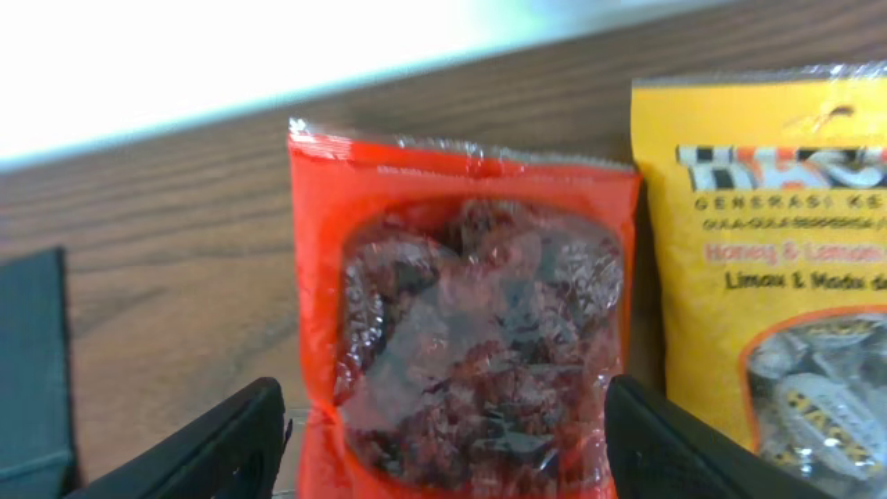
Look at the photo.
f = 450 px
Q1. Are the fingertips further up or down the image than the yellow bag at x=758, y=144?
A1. down

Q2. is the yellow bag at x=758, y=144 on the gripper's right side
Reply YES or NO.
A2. YES

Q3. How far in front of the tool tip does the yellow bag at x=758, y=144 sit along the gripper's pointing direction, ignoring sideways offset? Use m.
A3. ~0.066 m

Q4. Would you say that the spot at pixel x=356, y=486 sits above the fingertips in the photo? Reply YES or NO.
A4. NO

